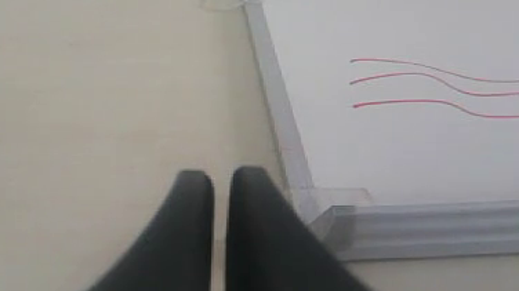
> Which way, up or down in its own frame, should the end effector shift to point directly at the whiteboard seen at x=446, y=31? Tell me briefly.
Move down.
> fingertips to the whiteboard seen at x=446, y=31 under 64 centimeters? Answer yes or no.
Yes.
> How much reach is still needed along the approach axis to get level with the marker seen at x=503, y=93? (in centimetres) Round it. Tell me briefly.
Approx. 32 centimeters.
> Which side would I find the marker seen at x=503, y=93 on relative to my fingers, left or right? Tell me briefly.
I'm going with right.
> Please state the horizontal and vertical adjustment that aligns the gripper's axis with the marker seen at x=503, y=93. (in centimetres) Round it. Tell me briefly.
Move 18 centimeters right and 10 centimeters down.
